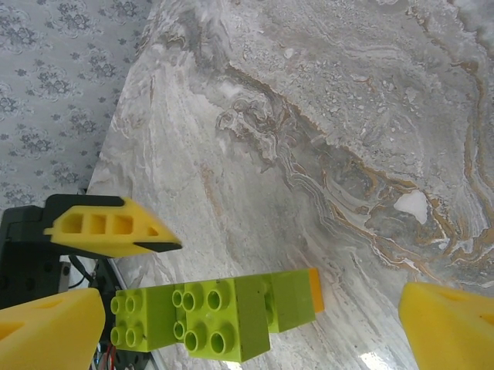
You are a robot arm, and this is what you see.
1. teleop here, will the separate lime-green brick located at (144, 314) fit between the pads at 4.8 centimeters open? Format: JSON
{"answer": true}
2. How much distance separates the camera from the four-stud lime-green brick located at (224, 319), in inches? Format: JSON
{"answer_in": 5.0}
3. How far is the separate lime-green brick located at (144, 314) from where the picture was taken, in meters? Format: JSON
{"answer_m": 0.155}
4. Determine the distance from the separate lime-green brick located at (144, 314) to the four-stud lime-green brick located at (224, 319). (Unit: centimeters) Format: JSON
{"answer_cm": 5.3}
